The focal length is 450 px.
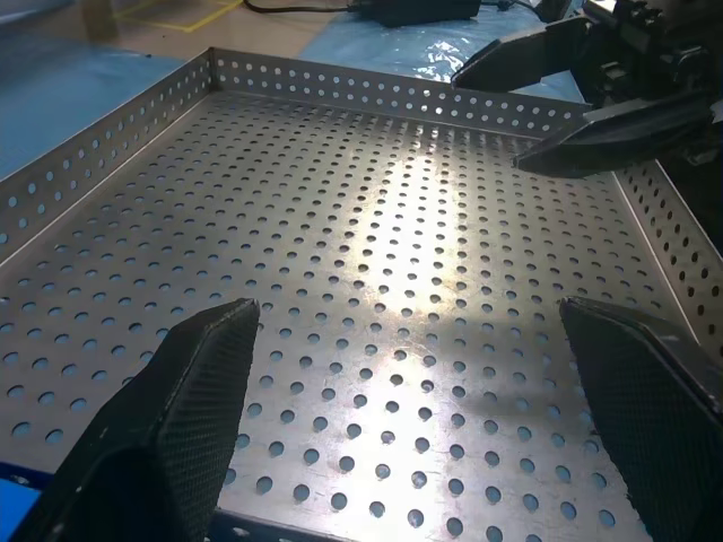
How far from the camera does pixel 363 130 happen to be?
16.13 inches

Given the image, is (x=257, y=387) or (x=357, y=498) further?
(x=257, y=387)

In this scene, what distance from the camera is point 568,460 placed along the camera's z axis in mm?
187

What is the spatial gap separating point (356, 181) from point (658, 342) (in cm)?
28.8

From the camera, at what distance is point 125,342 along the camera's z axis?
0.219 meters

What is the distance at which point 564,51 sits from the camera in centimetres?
22.3

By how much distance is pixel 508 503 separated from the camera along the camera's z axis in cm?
17.3

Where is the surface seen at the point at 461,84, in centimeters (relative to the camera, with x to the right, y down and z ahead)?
(5.3, -10.0, 22.7)

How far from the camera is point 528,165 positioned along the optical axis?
180mm

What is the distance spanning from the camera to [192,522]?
0.068 meters

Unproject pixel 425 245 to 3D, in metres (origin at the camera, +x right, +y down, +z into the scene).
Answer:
(0.043, -0.020, 0.291)

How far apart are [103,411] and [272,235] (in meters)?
0.229

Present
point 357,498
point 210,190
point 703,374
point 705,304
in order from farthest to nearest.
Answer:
1. point 210,190
2. point 705,304
3. point 357,498
4. point 703,374

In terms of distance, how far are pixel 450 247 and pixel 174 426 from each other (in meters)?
0.246

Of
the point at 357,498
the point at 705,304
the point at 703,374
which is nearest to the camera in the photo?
the point at 703,374

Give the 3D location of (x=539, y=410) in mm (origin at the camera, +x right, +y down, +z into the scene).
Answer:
(84, 63, 204)

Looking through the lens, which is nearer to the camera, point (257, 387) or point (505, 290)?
point (257, 387)

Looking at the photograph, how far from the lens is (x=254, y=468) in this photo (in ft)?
0.589

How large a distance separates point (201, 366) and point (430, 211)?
0.872 ft

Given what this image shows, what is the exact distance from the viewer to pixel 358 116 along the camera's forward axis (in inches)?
17.25

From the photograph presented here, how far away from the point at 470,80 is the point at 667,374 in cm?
19.8

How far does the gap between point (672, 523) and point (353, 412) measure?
0.479ft

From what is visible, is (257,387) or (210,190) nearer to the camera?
(257,387)
